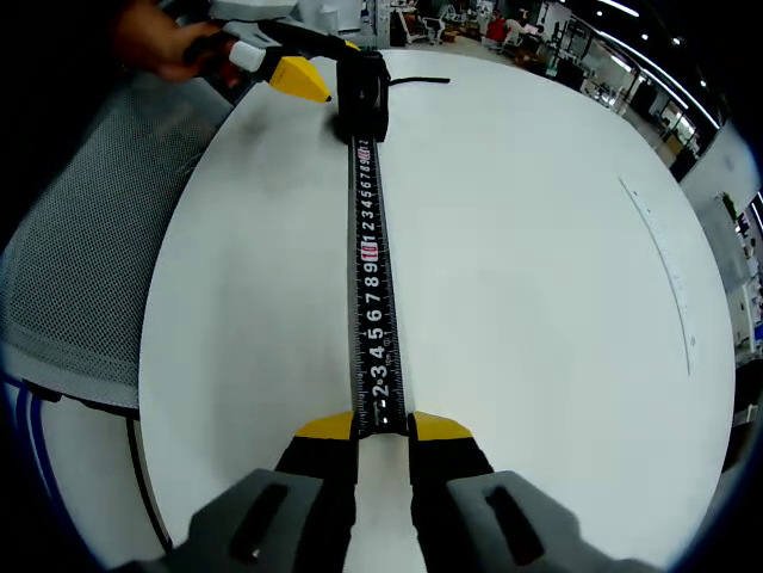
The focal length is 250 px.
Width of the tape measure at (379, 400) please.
0.9 in
